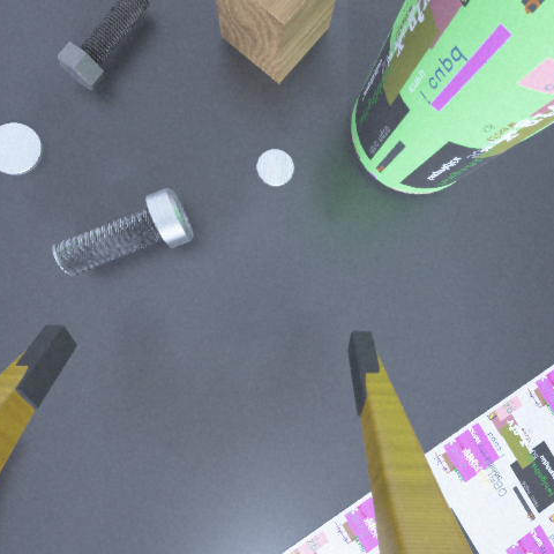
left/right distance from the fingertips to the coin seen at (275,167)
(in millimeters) Roughly 20 mm to the right.
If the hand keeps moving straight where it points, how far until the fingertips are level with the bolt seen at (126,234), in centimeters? That'd be 4.1 cm.
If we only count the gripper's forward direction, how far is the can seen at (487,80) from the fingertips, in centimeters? Approximately 2.8 cm.
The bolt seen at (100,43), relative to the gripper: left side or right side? Should be left.
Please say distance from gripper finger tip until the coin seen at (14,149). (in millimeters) Estimated at 134 mm.
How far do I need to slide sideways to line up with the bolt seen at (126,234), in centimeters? About 4.1 cm to the left.
